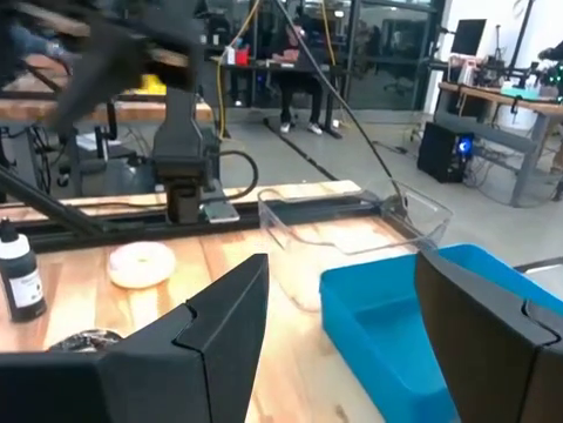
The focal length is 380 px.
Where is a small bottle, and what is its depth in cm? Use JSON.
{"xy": [15, 256], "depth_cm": 38.7}
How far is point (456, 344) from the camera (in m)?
0.084
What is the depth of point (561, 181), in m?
3.268
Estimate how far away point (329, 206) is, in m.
0.752
